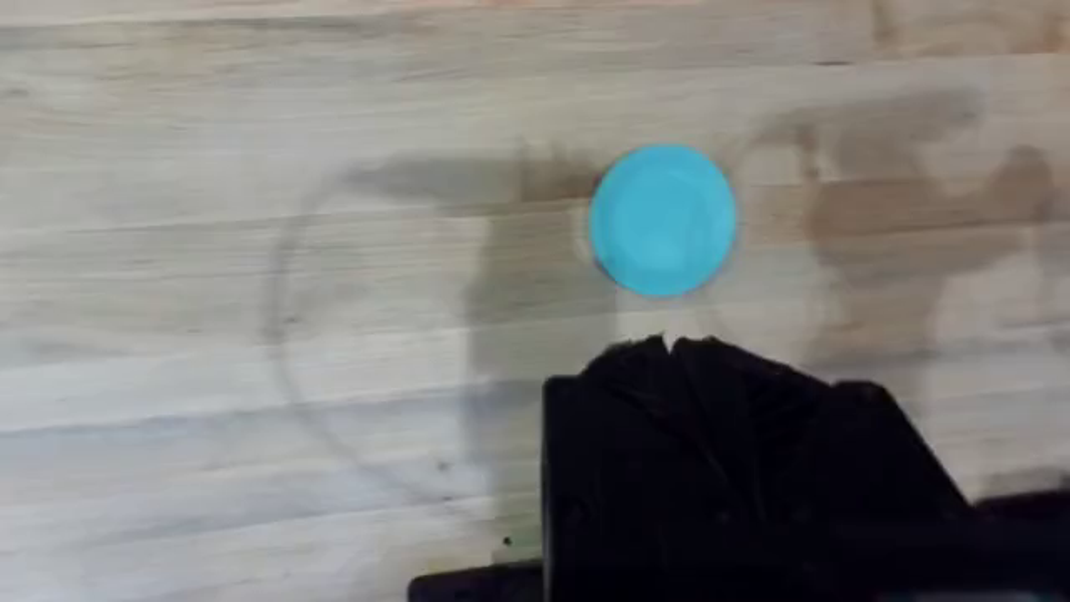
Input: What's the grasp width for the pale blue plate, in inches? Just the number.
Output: 4.5
